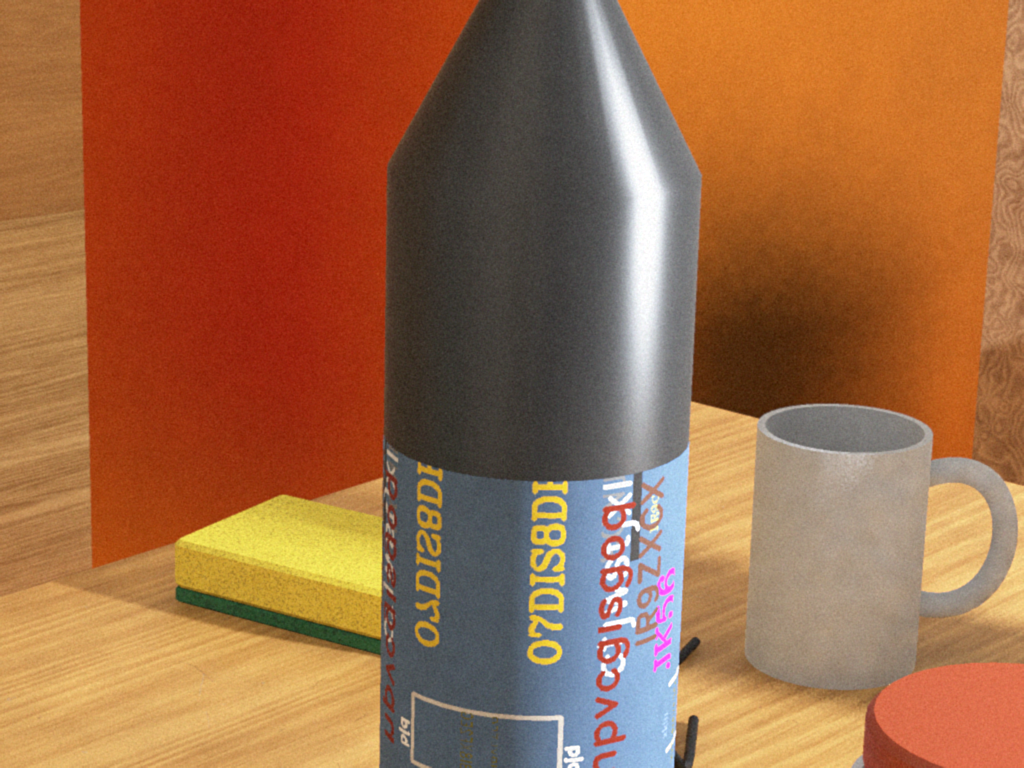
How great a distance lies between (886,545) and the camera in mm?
918

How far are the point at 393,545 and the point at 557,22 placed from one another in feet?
0.510

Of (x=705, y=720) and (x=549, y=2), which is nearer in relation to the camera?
(x=549, y=2)

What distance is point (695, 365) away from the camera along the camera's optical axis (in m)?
2.003

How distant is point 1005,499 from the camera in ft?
3.093

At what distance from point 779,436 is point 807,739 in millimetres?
130

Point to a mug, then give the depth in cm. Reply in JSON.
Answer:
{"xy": [853, 544], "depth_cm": 91.5}

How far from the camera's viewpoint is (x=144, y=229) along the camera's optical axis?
86.63 inches

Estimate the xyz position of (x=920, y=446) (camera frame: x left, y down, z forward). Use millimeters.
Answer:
(-152, 23, 918)

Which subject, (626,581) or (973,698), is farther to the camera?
(626,581)

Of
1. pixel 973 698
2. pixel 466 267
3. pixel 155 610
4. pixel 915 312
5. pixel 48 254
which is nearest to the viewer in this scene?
pixel 973 698

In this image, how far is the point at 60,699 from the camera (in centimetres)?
90.3

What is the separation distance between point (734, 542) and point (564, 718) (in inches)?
16.15

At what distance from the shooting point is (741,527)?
3.636ft

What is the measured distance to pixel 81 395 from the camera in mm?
3439

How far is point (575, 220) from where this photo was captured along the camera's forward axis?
649 mm

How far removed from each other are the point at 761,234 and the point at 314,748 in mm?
1228

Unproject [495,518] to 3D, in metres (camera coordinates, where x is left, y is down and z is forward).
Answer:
(0.004, 0.037, 0.672)
